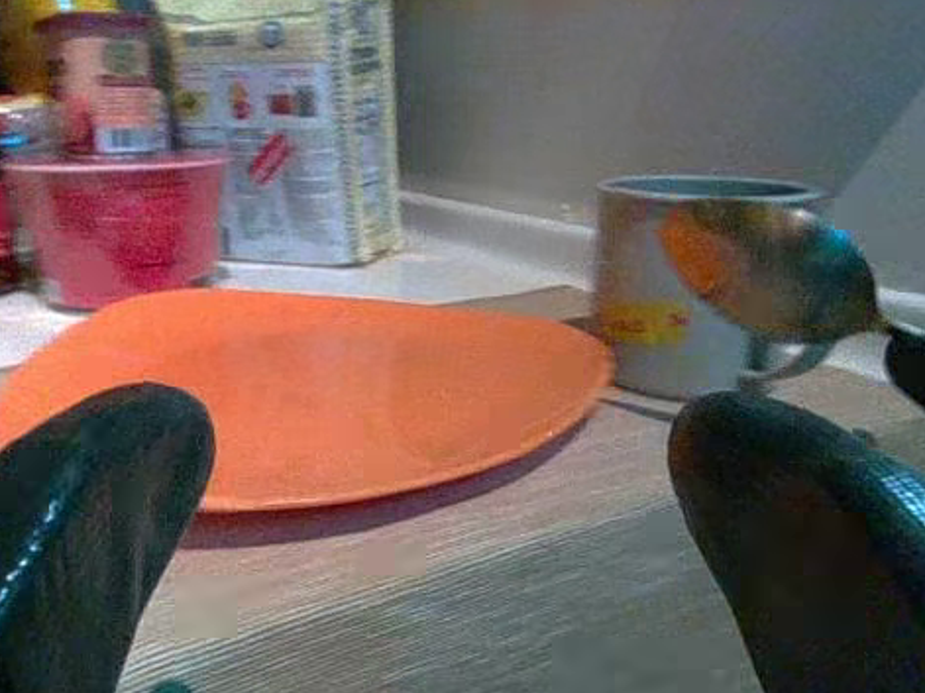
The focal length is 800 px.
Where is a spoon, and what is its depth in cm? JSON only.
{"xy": [784, 275], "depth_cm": 23.7}
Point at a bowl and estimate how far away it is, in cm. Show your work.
Pixel: (120, 228)
Edge pixels: (30, 233), (216, 228)
Span in the image = √((216 − 30)² + (233 − 228)²) = 186 px
Physical span ≈ 9.9 cm
Distance = focal length × physical span / span in the image = 800 × 9.9 / 186 = 42.6 cm
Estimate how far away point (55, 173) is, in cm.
40.5
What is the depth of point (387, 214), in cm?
56.8
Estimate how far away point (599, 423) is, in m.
0.287
